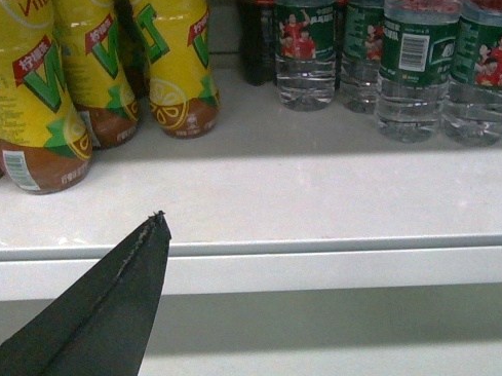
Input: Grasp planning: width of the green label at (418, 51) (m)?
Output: I'd estimate 0.058 metres.
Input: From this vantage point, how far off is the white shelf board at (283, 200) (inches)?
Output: 12.7 inches.
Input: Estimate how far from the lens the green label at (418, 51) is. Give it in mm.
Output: Approximately 342 millimetres.
